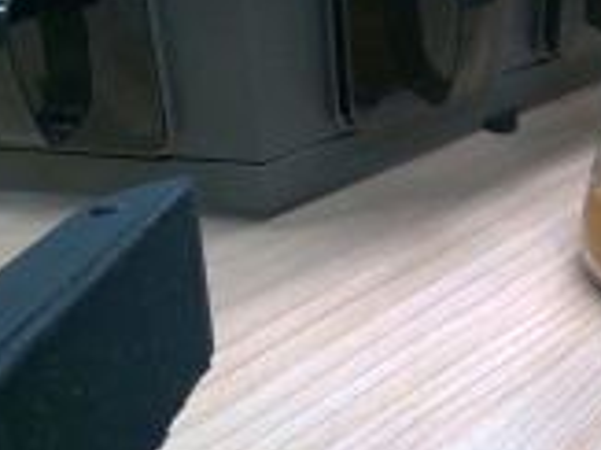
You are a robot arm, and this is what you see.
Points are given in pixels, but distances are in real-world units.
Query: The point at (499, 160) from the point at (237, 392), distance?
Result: 187 mm
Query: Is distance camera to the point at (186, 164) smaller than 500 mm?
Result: yes
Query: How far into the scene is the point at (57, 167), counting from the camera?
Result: 378 mm
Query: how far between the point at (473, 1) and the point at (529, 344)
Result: 137 mm
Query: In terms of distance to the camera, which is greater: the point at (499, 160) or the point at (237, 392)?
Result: the point at (499, 160)
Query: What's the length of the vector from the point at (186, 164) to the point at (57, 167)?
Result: 58 mm
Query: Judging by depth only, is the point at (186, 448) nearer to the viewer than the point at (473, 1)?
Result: yes
